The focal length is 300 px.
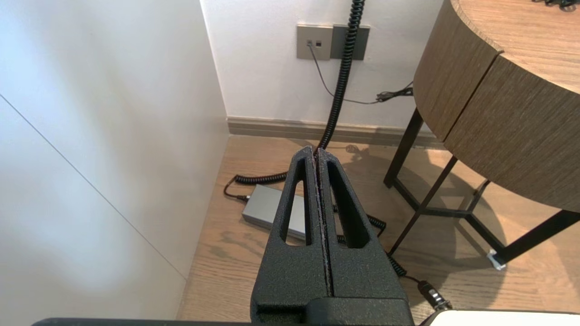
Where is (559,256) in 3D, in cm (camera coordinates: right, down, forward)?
(68.7, 23.3, 74.5)

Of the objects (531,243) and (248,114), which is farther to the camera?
(248,114)

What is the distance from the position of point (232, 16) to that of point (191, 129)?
0.28 m

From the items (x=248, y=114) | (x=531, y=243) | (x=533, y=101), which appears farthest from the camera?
(x=248, y=114)

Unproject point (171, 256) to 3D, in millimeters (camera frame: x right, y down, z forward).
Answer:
(-256, 194, 630)

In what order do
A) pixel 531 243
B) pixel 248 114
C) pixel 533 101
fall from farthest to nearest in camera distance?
pixel 248 114
pixel 531 243
pixel 533 101

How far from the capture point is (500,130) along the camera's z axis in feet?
1.13

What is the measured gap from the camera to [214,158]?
86.8 centimetres

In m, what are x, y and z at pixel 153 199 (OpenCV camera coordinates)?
(-0.251, 0.063, 0.538)

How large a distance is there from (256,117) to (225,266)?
0.46m

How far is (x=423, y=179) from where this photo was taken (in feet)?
2.89

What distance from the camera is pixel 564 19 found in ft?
1.20

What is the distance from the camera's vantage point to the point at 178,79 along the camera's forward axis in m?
0.60

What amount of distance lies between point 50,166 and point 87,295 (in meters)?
0.18

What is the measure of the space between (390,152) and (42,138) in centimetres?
87.0

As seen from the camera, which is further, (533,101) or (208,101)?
(208,101)

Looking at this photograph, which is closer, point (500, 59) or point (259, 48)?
point (500, 59)

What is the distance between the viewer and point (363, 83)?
2.637 ft

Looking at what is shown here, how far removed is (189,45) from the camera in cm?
62.9

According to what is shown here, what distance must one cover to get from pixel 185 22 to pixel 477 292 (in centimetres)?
89.8

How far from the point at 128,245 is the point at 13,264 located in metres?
0.19

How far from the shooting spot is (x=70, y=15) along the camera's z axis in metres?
0.33

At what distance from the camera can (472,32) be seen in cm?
33.5
